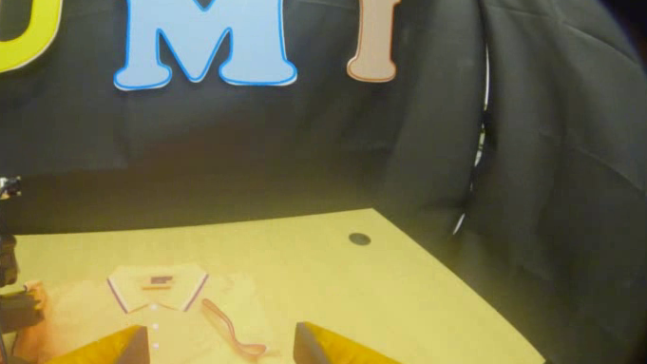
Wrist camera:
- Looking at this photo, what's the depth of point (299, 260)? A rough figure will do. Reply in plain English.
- Close to 59 cm.
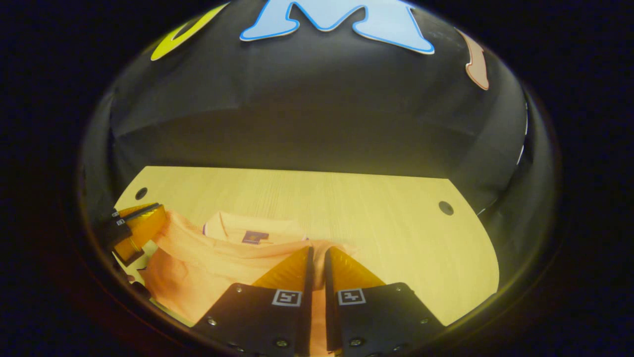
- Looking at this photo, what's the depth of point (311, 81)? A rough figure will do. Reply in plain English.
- Close to 22 cm.
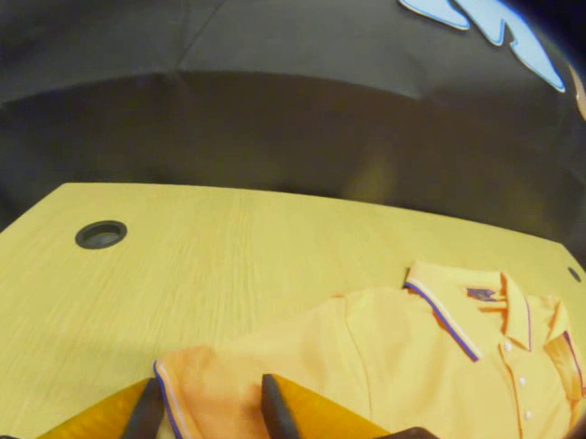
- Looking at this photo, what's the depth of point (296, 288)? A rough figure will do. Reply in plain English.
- Close to 23 cm.
